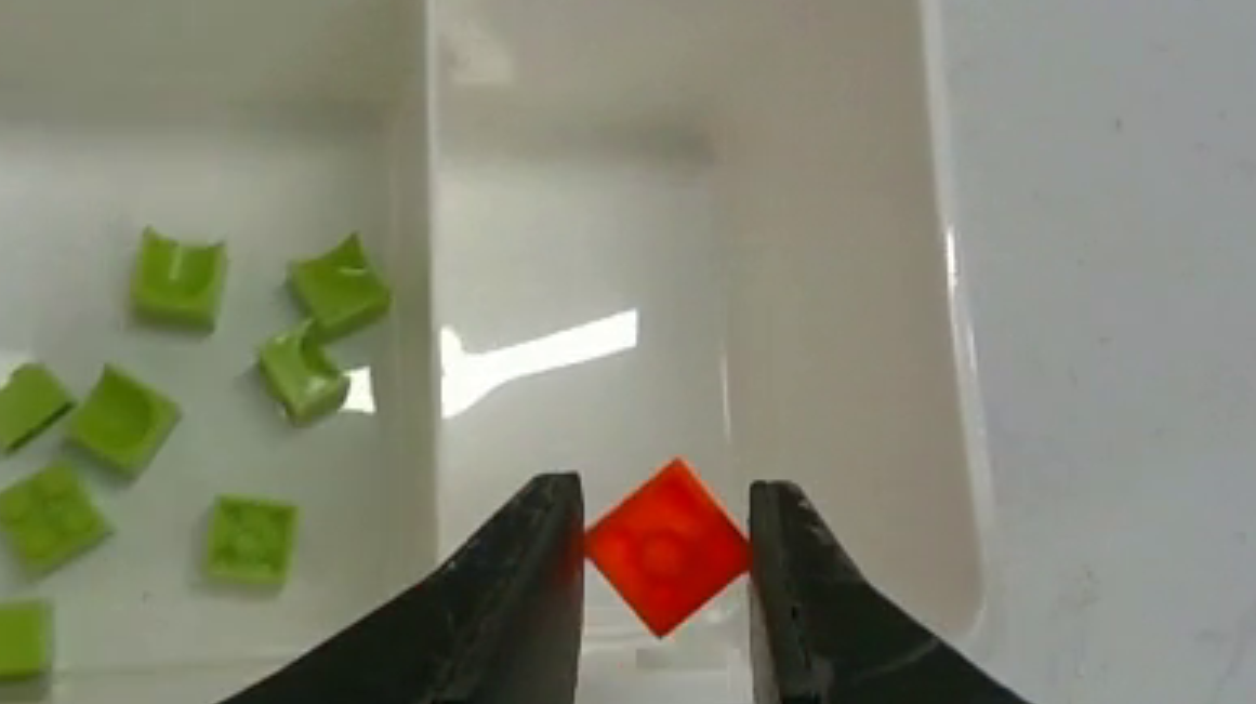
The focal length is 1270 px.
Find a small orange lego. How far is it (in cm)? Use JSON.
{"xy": [666, 546], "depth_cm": 14.3}
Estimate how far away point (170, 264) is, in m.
0.257
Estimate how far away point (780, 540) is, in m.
0.121
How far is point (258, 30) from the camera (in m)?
0.249
